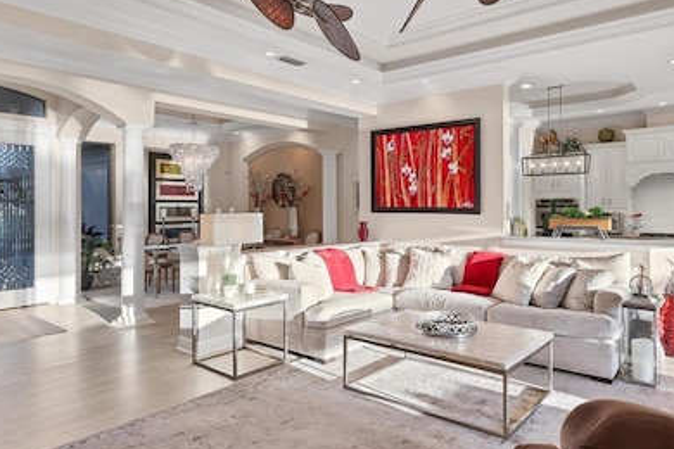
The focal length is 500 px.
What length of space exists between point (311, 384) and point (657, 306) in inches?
108

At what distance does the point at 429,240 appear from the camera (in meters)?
6.10

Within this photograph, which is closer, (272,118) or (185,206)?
(272,118)

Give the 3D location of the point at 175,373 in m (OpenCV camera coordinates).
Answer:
(-1.26, 1.18, 4.27)

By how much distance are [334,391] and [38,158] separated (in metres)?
5.63

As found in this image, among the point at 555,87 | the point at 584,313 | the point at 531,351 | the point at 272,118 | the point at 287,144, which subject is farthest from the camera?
the point at 287,144

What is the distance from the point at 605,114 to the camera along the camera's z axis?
7435mm

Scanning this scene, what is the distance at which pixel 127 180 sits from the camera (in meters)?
5.93

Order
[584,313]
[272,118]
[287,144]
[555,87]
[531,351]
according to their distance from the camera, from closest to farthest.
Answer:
[531,351] → [584,313] → [555,87] → [272,118] → [287,144]

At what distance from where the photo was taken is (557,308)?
4148 millimetres

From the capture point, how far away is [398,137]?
251 inches

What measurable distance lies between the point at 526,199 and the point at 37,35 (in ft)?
20.0

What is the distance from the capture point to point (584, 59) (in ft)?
15.4

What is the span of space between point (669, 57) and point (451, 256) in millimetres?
2943

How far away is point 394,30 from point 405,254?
2.37 m

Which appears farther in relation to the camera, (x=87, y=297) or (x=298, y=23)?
(x=87, y=297)

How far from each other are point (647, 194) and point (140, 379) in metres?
7.32

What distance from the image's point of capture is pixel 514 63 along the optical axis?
193 inches

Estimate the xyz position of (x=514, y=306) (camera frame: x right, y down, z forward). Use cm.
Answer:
(154, 70, 423)

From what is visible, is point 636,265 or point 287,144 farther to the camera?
point 287,144

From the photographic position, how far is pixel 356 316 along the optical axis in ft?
15.3

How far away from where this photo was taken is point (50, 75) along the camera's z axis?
506 cm

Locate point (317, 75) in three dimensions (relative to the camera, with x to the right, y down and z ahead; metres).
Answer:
(-0.20, -1.65, 5.48)
